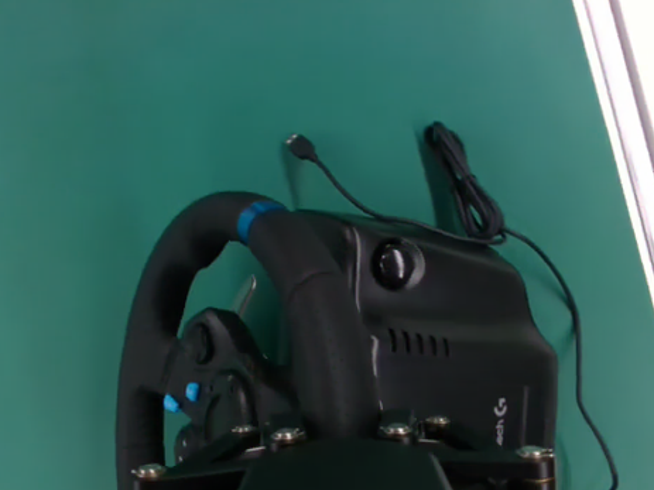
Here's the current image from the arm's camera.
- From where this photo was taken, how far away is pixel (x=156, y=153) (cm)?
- Around 55 centimetres
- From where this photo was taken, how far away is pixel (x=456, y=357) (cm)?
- Around 36 centimetres
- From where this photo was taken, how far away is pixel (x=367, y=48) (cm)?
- Around 53 centimetres
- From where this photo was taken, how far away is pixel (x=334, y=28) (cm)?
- Around 53 centimetres
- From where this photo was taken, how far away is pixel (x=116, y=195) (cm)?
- Around 55 centimetres
